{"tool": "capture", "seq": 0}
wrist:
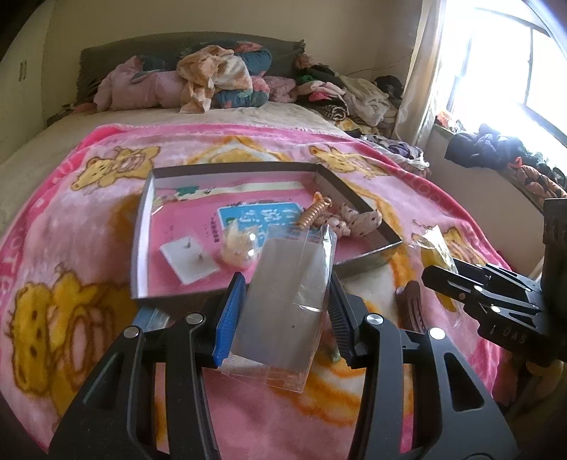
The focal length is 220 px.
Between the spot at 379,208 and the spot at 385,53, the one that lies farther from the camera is the spot at 385,53.
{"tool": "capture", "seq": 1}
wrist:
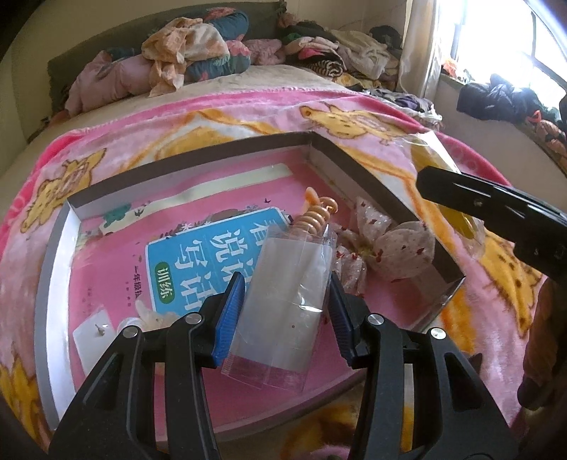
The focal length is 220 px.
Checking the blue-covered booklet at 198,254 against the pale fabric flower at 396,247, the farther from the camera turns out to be the blue-covered booklet.
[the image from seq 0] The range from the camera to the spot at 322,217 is 11.6 in.
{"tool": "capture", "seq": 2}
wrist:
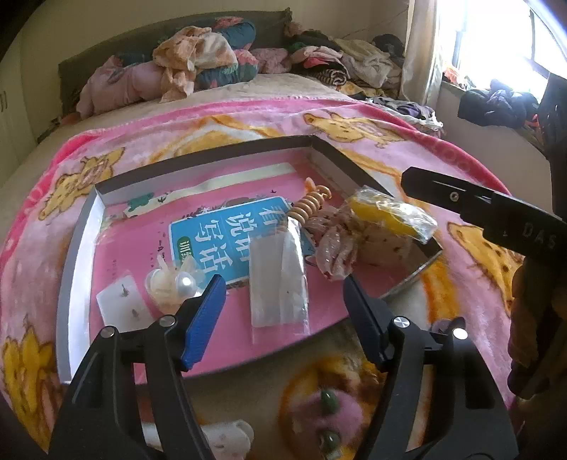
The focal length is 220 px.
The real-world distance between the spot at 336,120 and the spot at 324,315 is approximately 17.3 in.
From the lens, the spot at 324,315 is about 5.7 in away.
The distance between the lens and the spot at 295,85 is 33.6 in.
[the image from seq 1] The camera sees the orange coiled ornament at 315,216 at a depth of 6.3 in.
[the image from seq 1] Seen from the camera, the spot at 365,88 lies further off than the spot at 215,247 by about 42.5 in.
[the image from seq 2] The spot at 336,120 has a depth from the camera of 17.7 in.
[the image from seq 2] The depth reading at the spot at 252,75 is 37.0 in.
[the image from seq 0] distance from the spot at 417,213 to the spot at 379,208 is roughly 4.5 in
